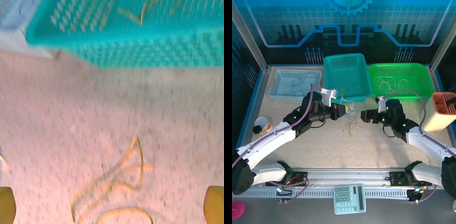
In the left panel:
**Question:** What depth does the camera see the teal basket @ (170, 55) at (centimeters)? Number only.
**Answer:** 23.8

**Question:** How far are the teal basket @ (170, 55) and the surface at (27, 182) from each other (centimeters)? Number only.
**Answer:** 24.3

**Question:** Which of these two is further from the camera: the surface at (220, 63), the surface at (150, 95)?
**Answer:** surface at (150, 95)

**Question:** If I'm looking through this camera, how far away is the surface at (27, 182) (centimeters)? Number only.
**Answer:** 31.3

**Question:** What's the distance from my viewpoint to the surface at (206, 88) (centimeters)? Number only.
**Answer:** 24.9

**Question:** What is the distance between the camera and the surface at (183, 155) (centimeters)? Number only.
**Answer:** 23.1

